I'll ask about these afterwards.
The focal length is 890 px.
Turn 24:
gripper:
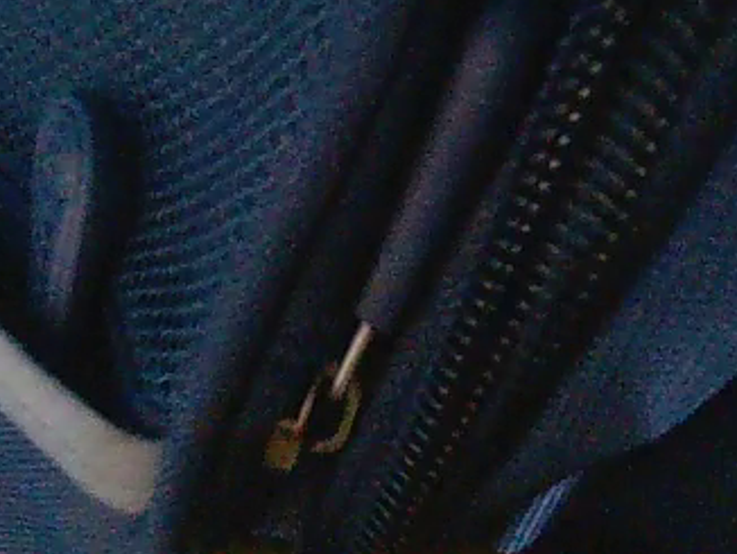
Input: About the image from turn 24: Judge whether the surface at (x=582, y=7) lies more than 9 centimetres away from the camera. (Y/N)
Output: N.
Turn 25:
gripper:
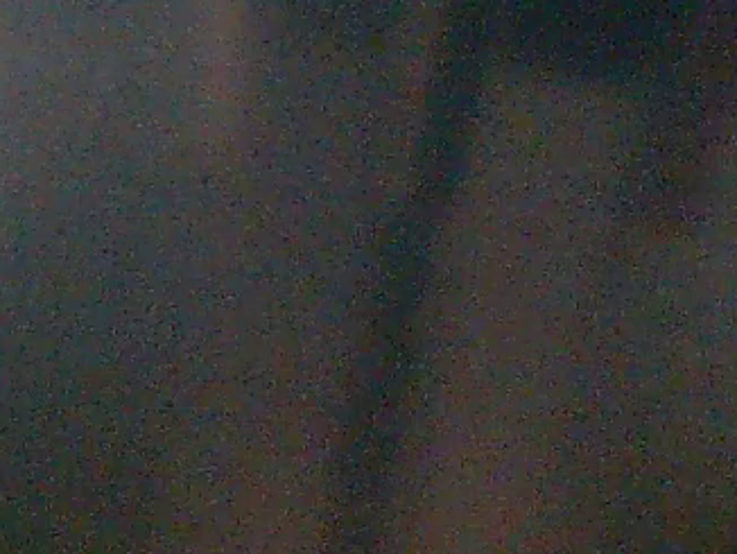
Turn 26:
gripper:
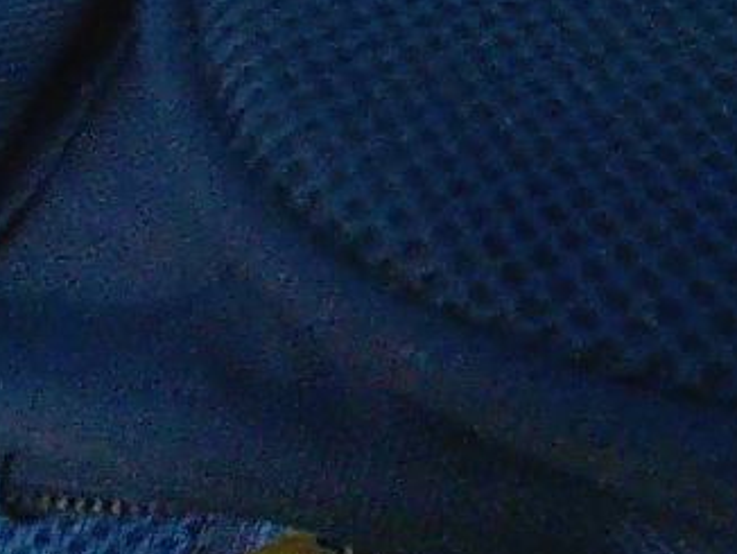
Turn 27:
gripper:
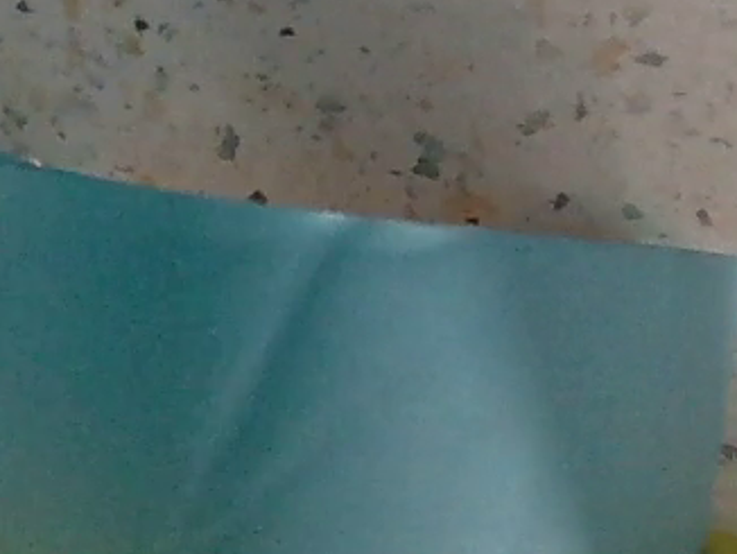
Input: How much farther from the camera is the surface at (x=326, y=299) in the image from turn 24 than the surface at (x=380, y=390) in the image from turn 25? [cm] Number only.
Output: 2.0
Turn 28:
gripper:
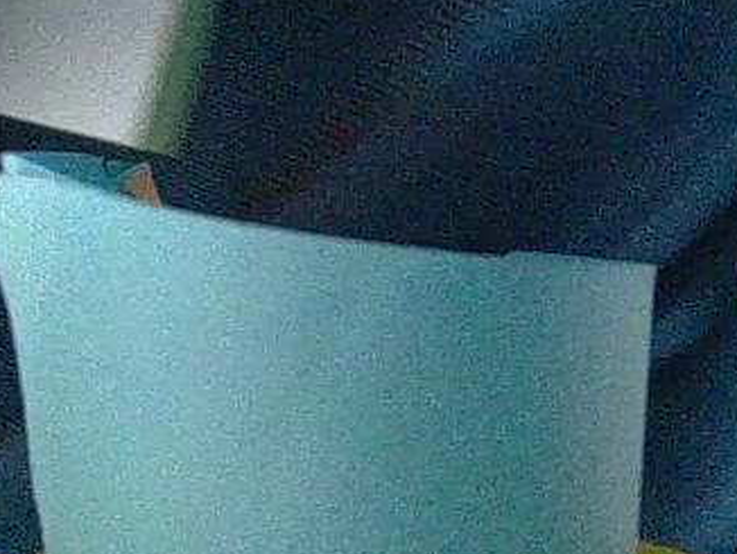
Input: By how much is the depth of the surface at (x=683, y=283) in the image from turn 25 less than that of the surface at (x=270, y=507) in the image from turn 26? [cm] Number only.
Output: 2.3
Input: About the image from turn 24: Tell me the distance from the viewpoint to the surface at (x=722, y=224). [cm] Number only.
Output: 6.3
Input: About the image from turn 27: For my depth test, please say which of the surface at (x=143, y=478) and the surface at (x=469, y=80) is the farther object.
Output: surface at (x=469, y=80)
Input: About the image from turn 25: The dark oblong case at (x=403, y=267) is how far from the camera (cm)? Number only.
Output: 5.4
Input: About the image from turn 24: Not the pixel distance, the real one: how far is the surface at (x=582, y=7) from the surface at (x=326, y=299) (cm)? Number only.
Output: 3.2
